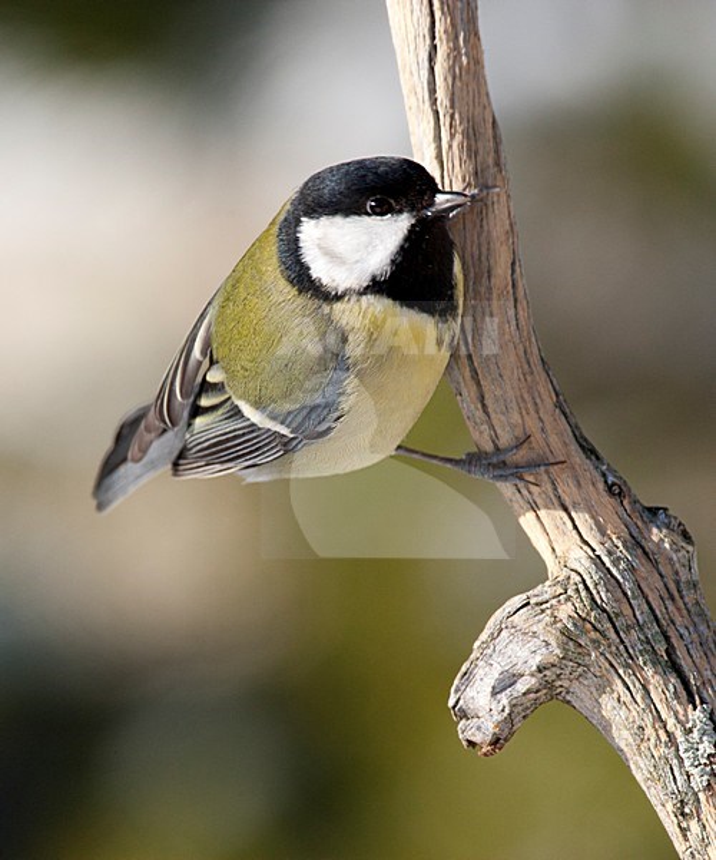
The bird is how far from the camera?
[a] 0.60 m
[b] 0.40 m
[b]
